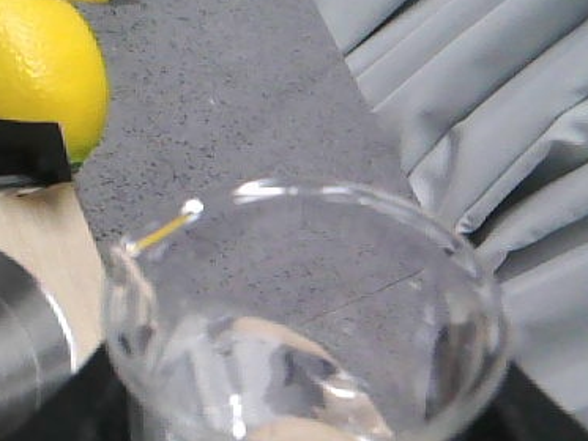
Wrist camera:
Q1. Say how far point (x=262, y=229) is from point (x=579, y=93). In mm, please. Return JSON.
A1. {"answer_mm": 468}

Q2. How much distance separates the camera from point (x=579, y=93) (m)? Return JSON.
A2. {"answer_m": 0.528}

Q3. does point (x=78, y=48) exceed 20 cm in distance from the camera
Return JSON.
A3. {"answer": true}

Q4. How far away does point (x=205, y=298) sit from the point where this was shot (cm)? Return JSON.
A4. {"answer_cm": 11.8}

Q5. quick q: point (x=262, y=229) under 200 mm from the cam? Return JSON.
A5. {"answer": true}

